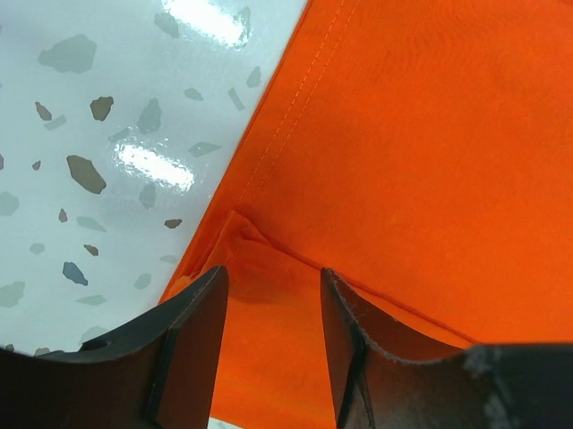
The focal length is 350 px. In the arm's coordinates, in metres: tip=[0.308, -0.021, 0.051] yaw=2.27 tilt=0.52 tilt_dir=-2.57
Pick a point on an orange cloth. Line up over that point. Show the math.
Orange cloth: pixel (403, 161)
Going straight down, the gripper lands at: (270, 239)
Error right in the image ≈ 0.069 m
Error up in the image ≈ 0.041 m
Image right, in the arm's axes = (cos(yaw), sin(yaw)) = (cos(2.27), sin(2.27)) = (-0.644, 0.765)
Image up, in the arm's axes = (-sin(yaw), cos(yaw)) = (-0.765, -0.644)
Move = error right * image right + error up * image up = 0.069 * (-0.644, 0.765) + 0.041 * (-0.765, -0.644) = (-0.076, 0.026) m
New position = tip + move = (0.308, -0.021) + (-0.076, 0.026) = (0.232, 0.005) m
Distance to move = sqrt((-0.076)^2 + 0.026^2) = 0.080 m
Lined up already (within 0.02 m)? 0.080 >= 0.02, so no
